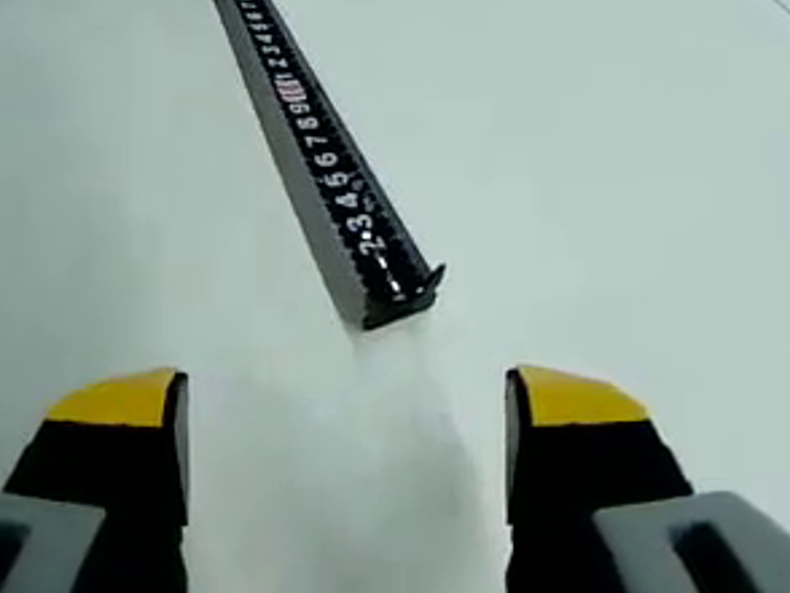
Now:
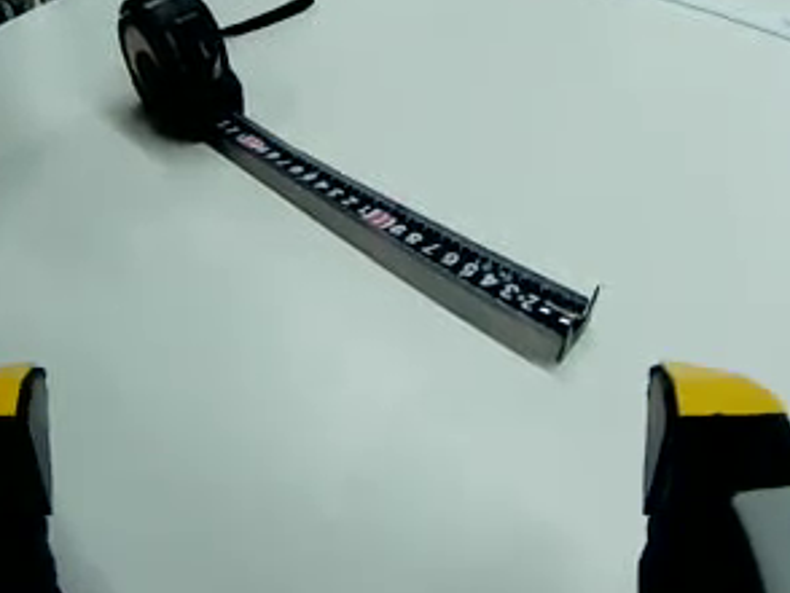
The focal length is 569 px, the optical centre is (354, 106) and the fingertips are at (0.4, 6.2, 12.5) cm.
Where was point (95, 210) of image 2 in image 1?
[72, 1]
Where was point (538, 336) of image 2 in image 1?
[352, 291]
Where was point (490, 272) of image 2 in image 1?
[355, 192]
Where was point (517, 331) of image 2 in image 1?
[339, 273]
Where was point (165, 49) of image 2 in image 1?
out of view
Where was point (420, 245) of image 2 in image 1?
[307, 132]
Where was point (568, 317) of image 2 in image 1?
[397, 286]
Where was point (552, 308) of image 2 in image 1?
[389, 265]
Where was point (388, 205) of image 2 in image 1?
[309, 80]
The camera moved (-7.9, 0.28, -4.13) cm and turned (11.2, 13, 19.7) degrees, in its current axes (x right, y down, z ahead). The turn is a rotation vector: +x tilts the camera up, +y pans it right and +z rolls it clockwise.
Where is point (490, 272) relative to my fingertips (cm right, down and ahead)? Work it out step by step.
In image 1: (355, 192)
Lens distortion: small
Without the rotation = (355, 192) rotated by (-11.2, -13, -19.7) degrees = (274, 329)
Shift in x = 274 - 490 = -216 px
Pixels from centre = 274 - 354 = -80 px
Depth = (focal length * move right - pixels from centre * move ahead) / shift = (569 * (-7.9) - (-80) * (-4.13)) / (-216) = (-4495.1 - 330.4) / (-216) = -4825.5 / (-216) = 22.3 cm
Right of the camera ≈ 5.6 cm
Down from the camera ≈ 6.9 cm
Offset = (right, down, depth) - fingertips = (5.6, 6.9, 22.3) - (0.4, 6.2, 12.5) = (5.2, 0.7, 9.8) cm
Would closing now pinch that exact spot? no
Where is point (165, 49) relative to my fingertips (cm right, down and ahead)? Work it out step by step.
In image 1: out of view, so can't triangulate
Depth ≈ 31.4 cm
Right of the camera ≈ -10.9 cm
Down from the camera ≈ -3.3 cm
Offset = (right, down, depth) - fingertips = (-10.9, -3.3, 31.4) - (0.4, 6.2, 12.5) = (-11.3, -9.5, 18.9) cm
Would closing now pinch that exact spot? no
